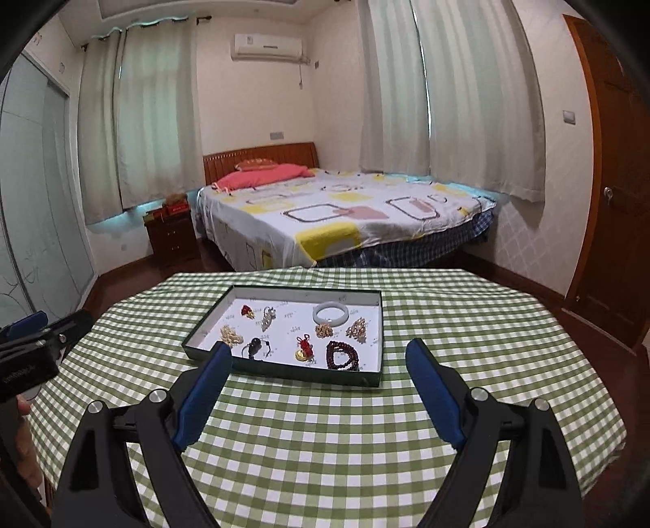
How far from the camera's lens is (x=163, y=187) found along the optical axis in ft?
6.548

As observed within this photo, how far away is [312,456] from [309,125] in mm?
3226

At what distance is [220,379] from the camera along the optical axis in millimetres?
98

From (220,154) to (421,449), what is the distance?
2747 millimetres

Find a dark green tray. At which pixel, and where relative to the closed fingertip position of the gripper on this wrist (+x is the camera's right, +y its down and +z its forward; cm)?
(284,372), offset (-4.7, 9.8, 21.0)

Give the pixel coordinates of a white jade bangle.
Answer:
[330,314]

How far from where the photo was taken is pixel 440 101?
1260 mm

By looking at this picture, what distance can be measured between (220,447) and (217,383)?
0.239 meters

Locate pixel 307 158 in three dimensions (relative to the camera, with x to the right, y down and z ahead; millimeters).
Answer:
(-116, -1463, 2790)

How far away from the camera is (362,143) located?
2.072 meters

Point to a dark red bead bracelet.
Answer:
[342,356]

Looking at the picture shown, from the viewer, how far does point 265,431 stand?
0.883 feet

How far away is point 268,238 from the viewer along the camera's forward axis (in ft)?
2.744

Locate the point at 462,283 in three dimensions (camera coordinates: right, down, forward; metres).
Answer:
(0.376, 0.012, 0.568)

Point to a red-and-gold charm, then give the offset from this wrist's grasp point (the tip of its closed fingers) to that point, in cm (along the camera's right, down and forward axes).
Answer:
[305, 349], offset (-2.0, 7.7, 25.5)

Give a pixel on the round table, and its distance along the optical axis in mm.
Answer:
(488, 345), 352 mm

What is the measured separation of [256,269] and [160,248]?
4.915ft

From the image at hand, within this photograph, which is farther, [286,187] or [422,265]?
[286,187]

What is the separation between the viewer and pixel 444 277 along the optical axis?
60.9 centimetres

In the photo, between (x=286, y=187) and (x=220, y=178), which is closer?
(x=286, y=187)

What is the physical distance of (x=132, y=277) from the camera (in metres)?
1.940

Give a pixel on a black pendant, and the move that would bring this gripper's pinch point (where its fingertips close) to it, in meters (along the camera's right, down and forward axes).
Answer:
[255, 348], offset (-0.105, 0.082, 0.271)

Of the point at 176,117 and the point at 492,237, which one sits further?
the point at 176,117
